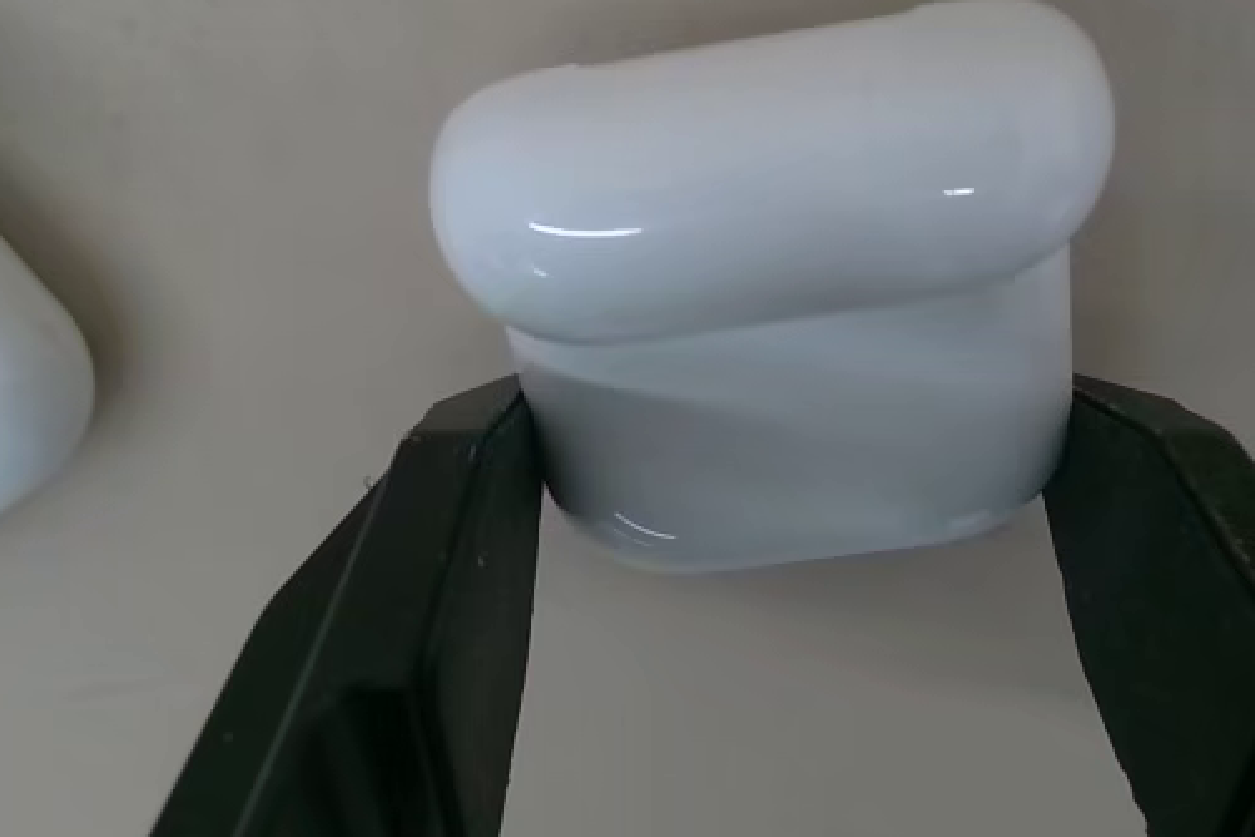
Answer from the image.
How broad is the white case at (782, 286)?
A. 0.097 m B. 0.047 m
B. 0.047 m
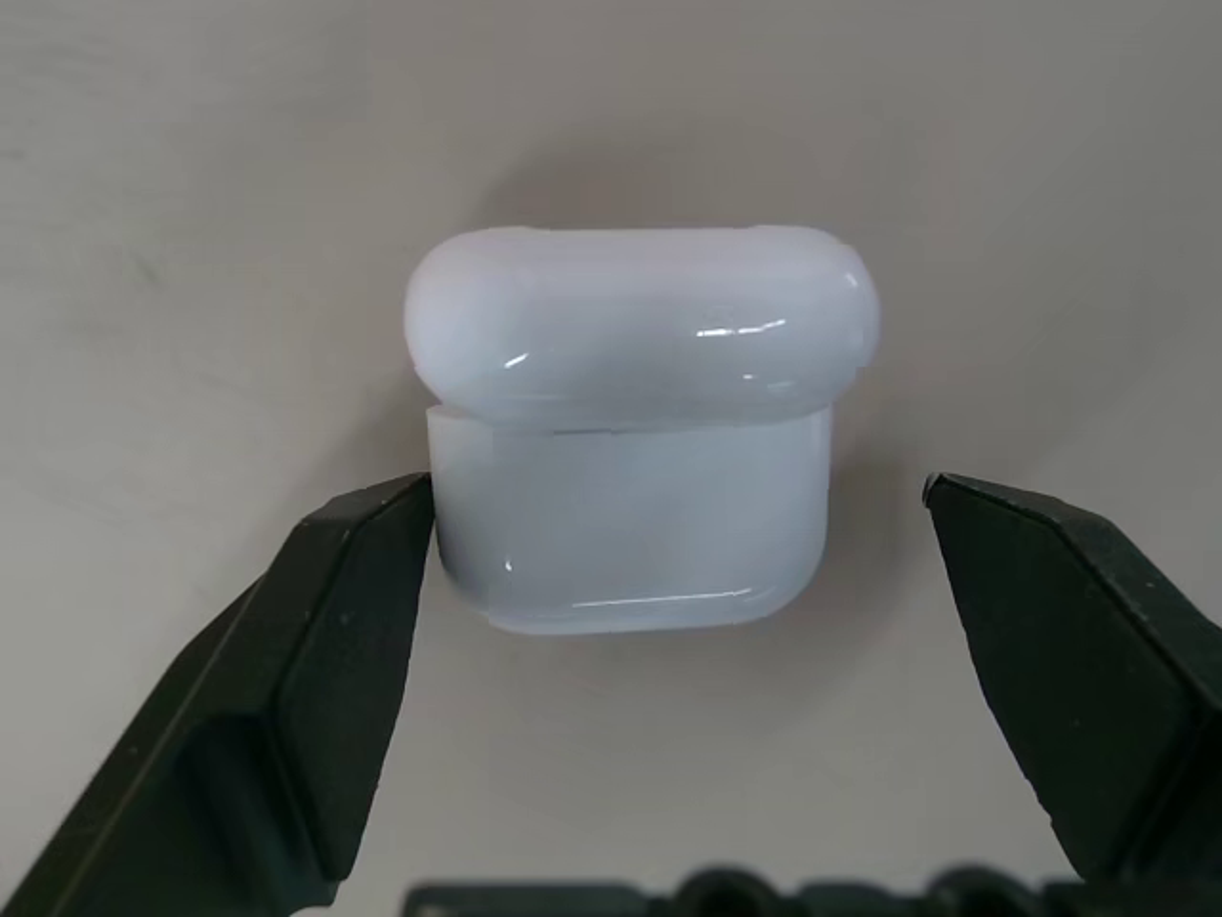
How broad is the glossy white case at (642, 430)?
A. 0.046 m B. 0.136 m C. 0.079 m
A. 0.046 m
